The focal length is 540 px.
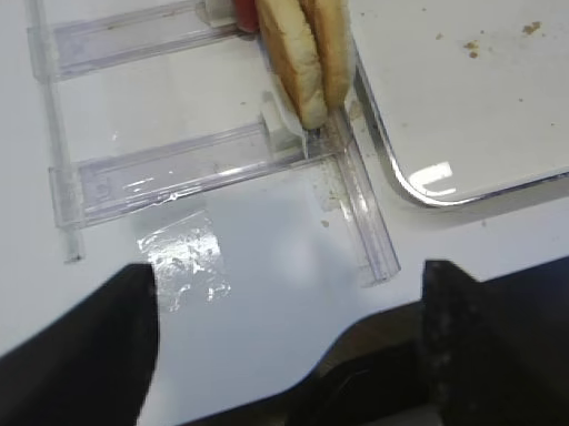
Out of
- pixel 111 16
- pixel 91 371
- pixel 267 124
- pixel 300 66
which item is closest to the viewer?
pixel 91 371

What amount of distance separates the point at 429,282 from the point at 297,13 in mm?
194

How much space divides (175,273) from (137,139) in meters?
0.089

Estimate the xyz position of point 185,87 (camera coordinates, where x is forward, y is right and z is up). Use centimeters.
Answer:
(35.1, -6.5, 8.2)

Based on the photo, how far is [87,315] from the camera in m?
0.093

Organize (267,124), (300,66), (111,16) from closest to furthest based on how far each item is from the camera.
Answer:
1. (300,66)
2. (267,124)
3. (111,16)

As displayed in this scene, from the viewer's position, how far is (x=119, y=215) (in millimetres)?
328

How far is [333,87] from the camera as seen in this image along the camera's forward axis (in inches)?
10.91

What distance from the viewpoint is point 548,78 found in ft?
1.154

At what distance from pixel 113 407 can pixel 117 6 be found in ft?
1.089

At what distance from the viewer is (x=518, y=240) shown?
0.328 m

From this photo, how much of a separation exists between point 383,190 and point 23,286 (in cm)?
21.8

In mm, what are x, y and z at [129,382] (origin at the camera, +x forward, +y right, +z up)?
(104, -29, -31)

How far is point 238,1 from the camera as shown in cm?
31.6

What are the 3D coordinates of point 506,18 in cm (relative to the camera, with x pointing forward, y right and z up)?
(36.3, 15.0, 13.2)

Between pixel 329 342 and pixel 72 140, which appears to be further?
pixel 72 140

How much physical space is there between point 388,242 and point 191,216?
4.68 inches

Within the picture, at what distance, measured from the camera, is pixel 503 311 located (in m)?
0.094

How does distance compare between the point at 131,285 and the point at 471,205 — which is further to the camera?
the point at 471,205

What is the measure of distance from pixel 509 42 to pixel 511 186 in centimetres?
10.4

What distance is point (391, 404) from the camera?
0.960m

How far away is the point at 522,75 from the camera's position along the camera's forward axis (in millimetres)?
352

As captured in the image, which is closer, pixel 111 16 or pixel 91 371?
pixel 91 371
